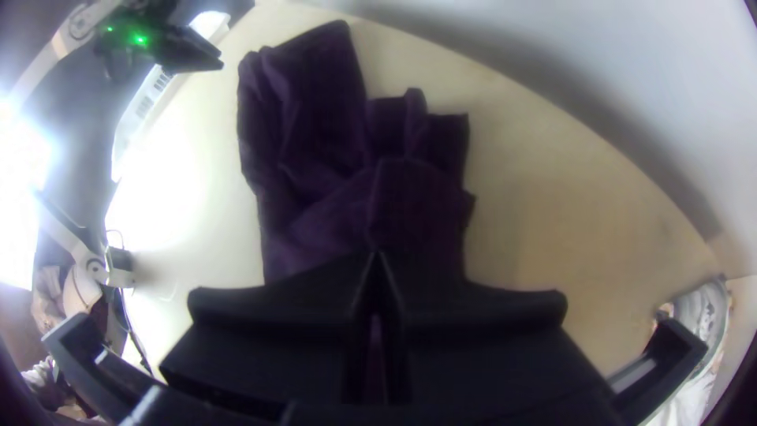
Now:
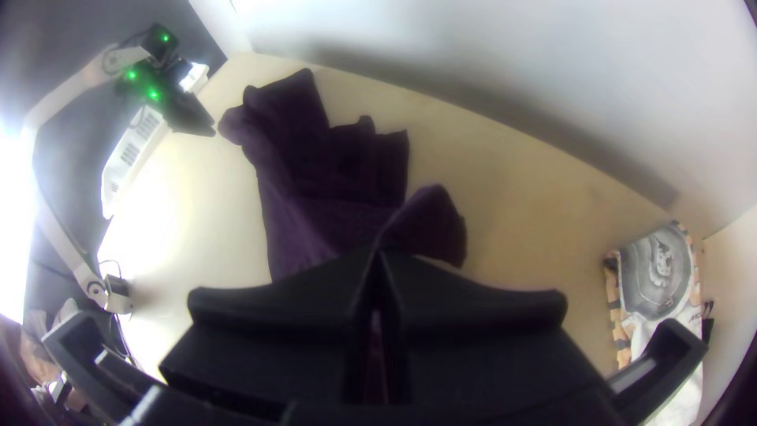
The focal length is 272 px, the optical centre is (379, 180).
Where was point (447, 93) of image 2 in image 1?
[506, 65]
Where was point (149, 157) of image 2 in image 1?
[164, 109]
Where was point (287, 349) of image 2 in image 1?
on the gripper
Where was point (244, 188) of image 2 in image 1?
hidden
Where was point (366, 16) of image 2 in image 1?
out of view
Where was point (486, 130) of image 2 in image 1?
[562, 128]
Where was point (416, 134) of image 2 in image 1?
[479, 121]
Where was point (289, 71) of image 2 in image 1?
[317, 23]
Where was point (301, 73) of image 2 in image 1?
[331, 26]
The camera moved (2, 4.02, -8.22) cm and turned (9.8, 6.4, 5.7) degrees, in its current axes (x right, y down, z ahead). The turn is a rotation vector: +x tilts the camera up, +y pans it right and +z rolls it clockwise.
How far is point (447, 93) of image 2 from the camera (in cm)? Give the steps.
In image 1: (506, 65)
Lens distortion: too large to triangulate
Depth ≈ 65.1 cm
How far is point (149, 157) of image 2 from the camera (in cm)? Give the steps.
In image 1: (164, 109)
Lens distortion: too large to triangulate
Depth ≈ 53.5 cm
